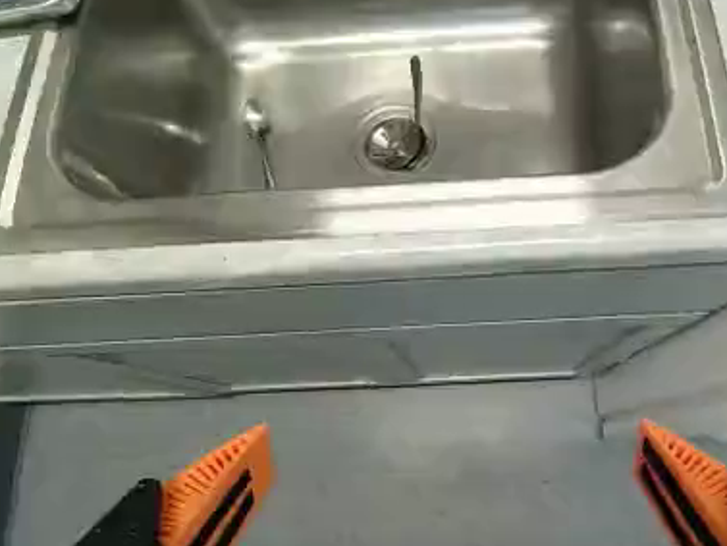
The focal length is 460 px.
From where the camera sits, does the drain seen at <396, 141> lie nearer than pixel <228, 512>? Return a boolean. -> False
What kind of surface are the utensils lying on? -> They are lying on the shiny metal bottom of a sink.
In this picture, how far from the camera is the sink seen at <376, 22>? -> ~67.8 centimeters
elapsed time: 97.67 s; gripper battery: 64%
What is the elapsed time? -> The elapsed time is 97.67 s.
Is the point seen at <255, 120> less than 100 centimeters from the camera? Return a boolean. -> True
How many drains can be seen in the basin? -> Just one.
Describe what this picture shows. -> A gripper's orange and black fingers reach in from the bottom corners, in front of a stainless steel sink. Inside the basin are a spoon and another thin utensil whose end is at the drain. Below the sink's front edge are a grey cabinet front and a grey floor.
